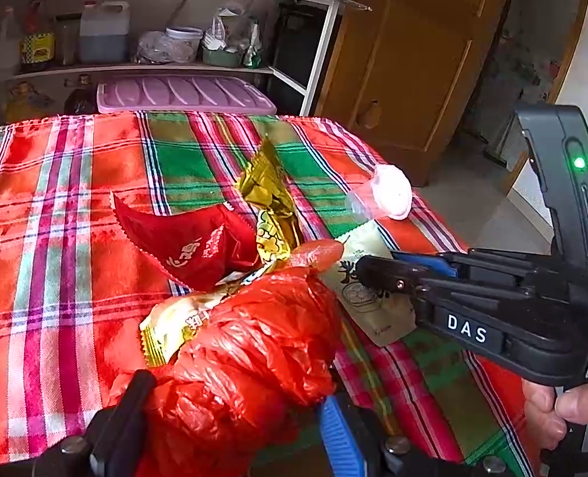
Out of the surface at (118, 298) and the red plastic bag seen at (249, 378), closest to the camera is the red plastic bag seen at (249, 378).
The estimated depth of the surface at (375, 367) from the camera is seven inches.
The camera's distance to the surface at (298, 278) comes out to five inches.
The estimated depth of the surface at (353, 389) from the camera is six inches.
The actual distance between the surface at (452, 81) and the red plastic bag seen at (249, 378) is close to sixty-three inches.
Depth-wise, the surface at (122, 186) exceeds the surface at (67, 398) by four inches.
In camera coordinates, the surface at (452, 81) has a depth of fifty-two inches.
